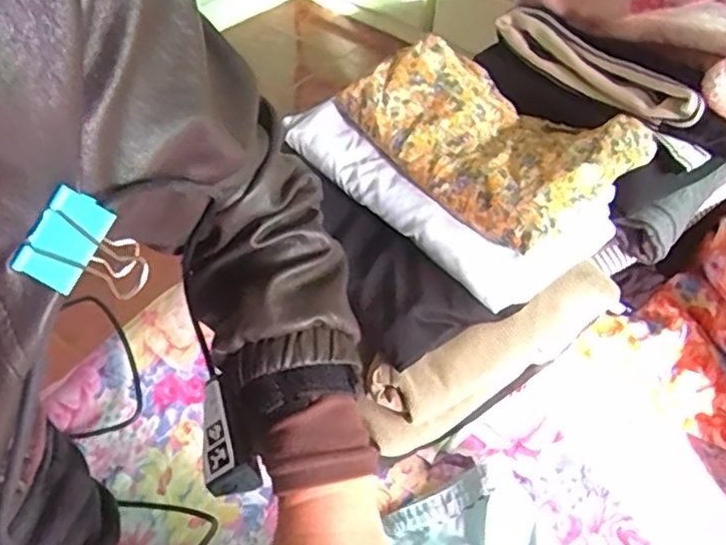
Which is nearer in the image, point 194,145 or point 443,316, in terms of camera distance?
point 194,145

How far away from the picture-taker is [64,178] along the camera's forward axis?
20.8 cm

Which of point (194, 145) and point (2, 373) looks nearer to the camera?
point (2, 373)

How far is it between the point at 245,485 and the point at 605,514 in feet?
1.057

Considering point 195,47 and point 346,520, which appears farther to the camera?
point 346,520

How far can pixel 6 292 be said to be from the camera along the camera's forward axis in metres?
0.212

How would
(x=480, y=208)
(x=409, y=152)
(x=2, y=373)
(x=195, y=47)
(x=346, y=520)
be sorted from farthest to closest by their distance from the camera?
(x=409, y=152)
(x=480, y=208)
(x=346, y=520)
(x=195, y=47)
(x=2, y=373)

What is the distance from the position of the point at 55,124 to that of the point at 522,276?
1.176 feet

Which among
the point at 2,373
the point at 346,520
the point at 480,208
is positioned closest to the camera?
the point at 2,373

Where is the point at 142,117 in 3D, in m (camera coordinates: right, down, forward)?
(-0.085, -0.060, 0.243)

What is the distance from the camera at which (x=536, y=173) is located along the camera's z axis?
1.583 feet

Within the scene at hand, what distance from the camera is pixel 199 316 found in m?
0.416

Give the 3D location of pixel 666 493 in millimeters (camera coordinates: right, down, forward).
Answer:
(261, 190, 535)

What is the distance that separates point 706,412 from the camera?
1.907 ft

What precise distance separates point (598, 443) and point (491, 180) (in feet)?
0.867

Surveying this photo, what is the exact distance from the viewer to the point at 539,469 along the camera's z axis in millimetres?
546

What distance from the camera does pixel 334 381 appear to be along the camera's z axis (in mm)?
365

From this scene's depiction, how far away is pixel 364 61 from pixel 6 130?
2.087 m

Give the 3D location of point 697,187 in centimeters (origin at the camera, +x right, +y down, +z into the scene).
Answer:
(30.2, -7.6, 56.0)

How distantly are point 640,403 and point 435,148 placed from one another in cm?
31.2

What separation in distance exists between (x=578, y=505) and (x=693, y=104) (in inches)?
13.33

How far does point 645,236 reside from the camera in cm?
57.4

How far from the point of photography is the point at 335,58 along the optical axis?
220.8 cm
